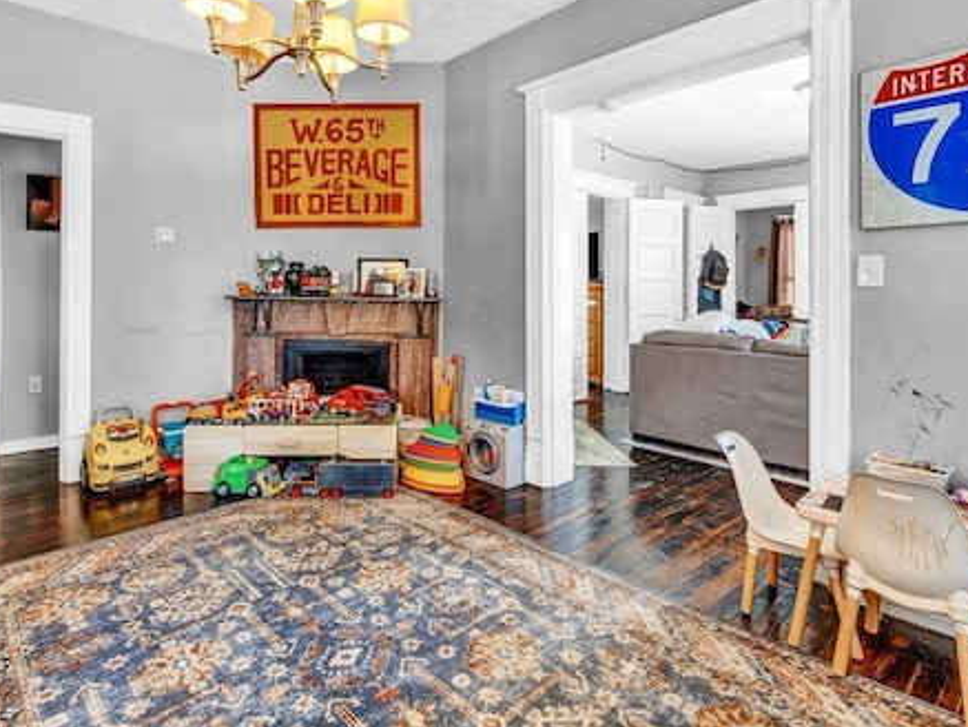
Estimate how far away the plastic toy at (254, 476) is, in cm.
334.2
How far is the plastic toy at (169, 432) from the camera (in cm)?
381.1
